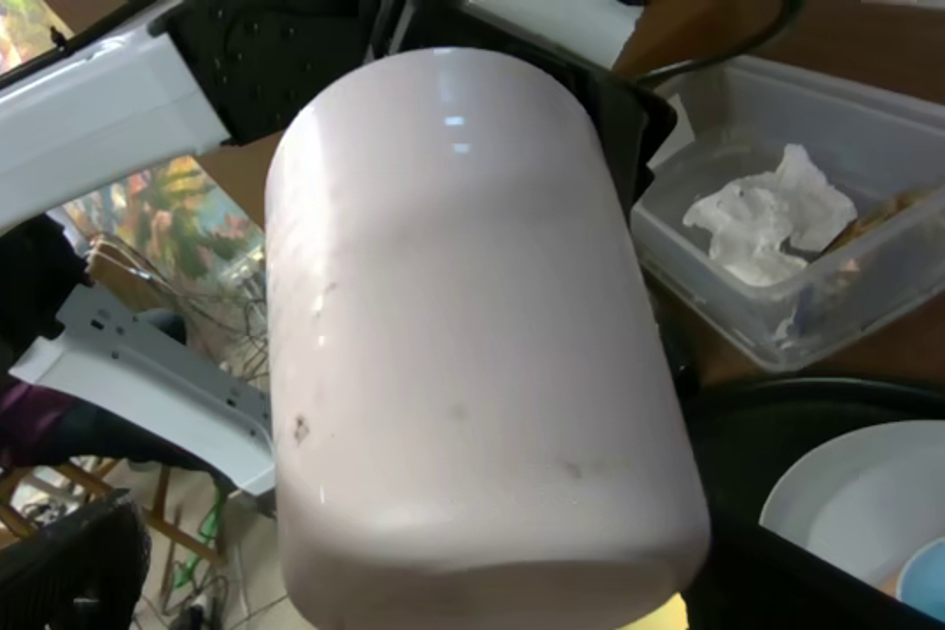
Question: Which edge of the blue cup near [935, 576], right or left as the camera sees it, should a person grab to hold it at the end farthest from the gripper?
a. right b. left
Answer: a.

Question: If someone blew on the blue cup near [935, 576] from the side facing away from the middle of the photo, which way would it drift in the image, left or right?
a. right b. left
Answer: b.

